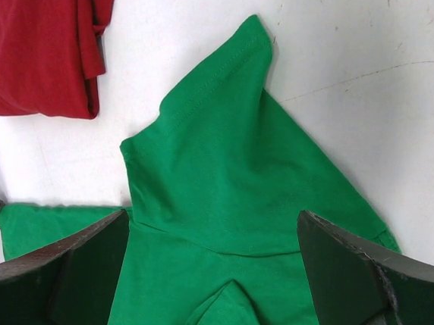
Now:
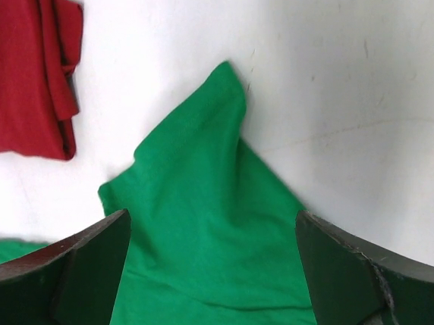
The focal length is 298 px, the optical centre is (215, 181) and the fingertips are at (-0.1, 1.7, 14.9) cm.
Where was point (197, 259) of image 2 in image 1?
[214, 209]
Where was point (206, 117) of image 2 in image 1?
[233, 67]
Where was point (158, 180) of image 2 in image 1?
[181, 131]
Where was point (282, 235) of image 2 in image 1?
[300, 180]
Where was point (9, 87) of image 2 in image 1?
[40, 46]
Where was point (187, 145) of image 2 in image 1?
[212, 95]
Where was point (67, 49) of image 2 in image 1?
[99, 10]
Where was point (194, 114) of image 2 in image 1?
[222, 65]
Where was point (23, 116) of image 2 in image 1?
[52, 74]
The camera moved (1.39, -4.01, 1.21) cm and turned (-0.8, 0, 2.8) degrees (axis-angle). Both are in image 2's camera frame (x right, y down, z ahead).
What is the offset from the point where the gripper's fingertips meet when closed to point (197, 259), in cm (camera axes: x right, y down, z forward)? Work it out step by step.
In image 1: (214, 209)
Lens distortion: small
Without the rotation = (214, 209) rotated by (0.8, 0, -2.8) degrees = (215, 205)
Disparity in y = 205 - 259 = -54 px
Pixels from centre = 205 - 181 = 24 px
Depth = (focal length · move down - pixels from centre · move ahead) / disparity = (298 · (-4.01) - 24 · 1.21) / (-54) = (-1194.98 - 29.04) / (-54) = -1224.02 / (-54) = 22.7 cm
Right of the camera = (x - centre x) · depth / focal length = (197 - 215) · 22.7 / 298 = -1.4 cm
Down from the camera = (y - centre y) · depth / focal length = (259 - 181) · 22.7 / 298 = 5.9 cm
From the fingertips = (right, down, depth) - fingertips = (-1.4, 5.9, 22.7) - (-0.1, 1.7, 14.9) = (-1.3, 4.2, 7.8) cm
Would closing now pinch that exact spot? no
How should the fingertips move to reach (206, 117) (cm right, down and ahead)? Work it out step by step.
In image 1: (233, 67)
Lens distortion: small
Without the rotation = (233, 67) rotated by (0.8, 0, -2.8) degrees = (227, 61)
Disparity in y = 61 - 117 = -56 px
Pixels from centre = 61 - 181 = -120 px
Depth = (focal length · move down - pixels from centre · move ahead) / disparity = (298 · (-4.01) - (-120) · 1.21) / (-56) = (-1194.98 - (-145.2)) / (-56) = -1049.78 / (-56) = 18.7 cm
Right of the camera = (x - centre x) · depth / focal length = (206 - 215) · 18.7 / 298 = -0.6 cm
Down from the camera = (y - centre y) · depth / focal length = (117 - 181) · 18.7 / 298 = -4.0 cm
From the fingertips = (right, down, depth) - fingertips = (-0.6, -4.0, 18.7) - (-0.1, 1.7, 14.9) = (-0.5, -5.7, 3.8) cm
Would closing now pinch that exact spot? no
